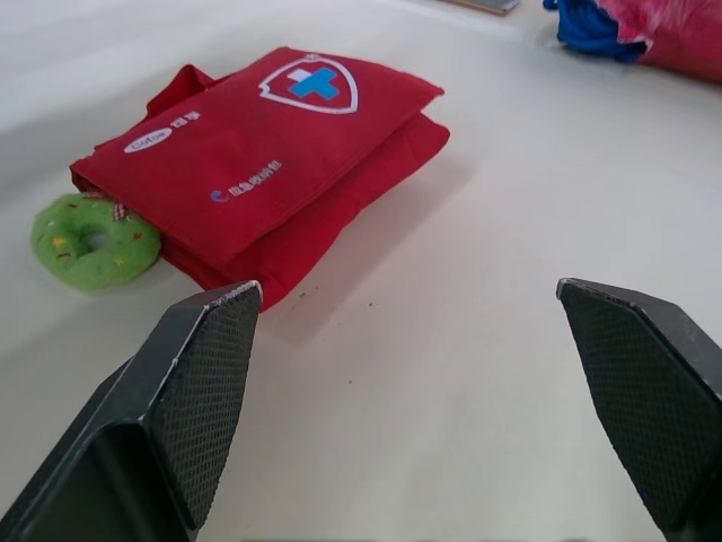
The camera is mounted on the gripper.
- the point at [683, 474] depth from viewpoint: 6 centimetres.
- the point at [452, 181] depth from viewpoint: 32 centimetres.
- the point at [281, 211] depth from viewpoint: 22 centimetres.
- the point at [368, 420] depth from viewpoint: 20 centimetres.
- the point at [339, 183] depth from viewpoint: 25 centimetres.
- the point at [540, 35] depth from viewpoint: 48 centimetres.
